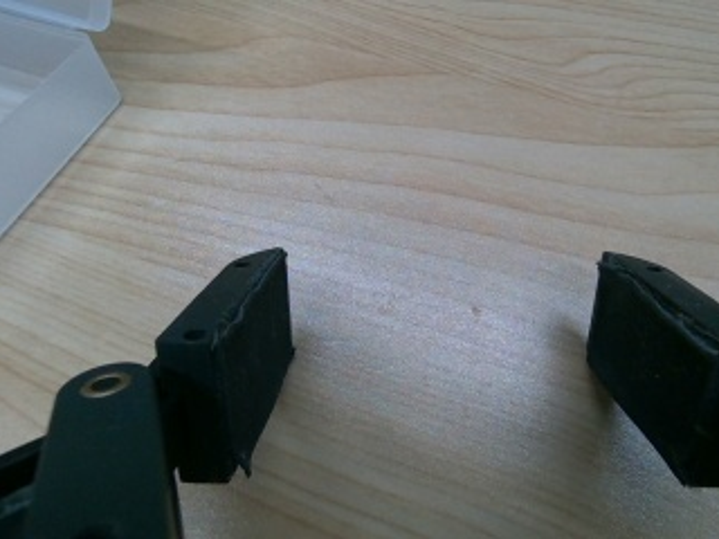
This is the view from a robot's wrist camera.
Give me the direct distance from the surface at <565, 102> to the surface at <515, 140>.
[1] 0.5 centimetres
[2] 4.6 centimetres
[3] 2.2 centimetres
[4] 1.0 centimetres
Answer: [3]
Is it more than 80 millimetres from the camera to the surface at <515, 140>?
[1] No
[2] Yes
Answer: [2]
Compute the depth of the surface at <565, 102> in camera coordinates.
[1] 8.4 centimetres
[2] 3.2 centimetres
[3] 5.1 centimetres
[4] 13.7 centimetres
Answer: [4]
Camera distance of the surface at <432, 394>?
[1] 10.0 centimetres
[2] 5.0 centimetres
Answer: [1]
